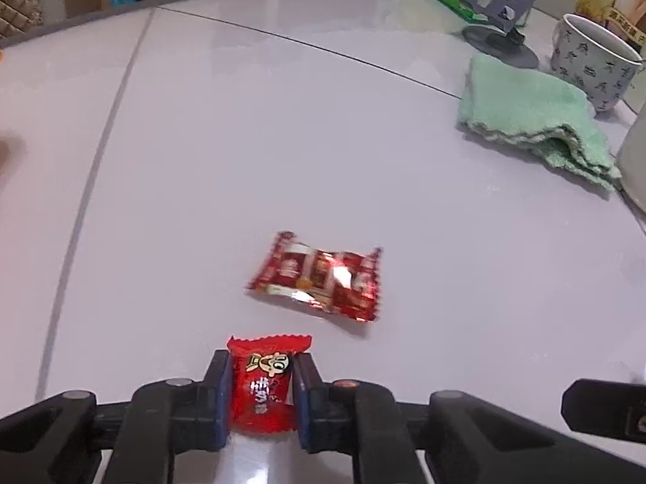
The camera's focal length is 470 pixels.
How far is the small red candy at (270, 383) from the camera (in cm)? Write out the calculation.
True size ≈ 3.3 cm
Edge pixels: (269, 336), (273, 434)
Size in the image = √((273 − 269)² + (434 − 336)²) = 98 px
Depth = focal length × true size ÷ size in the image = 470 × 3.3 ÷ 98 = 15.8 cm
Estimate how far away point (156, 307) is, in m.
0.194
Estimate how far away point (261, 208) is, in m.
0.234
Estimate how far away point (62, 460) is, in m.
0.070
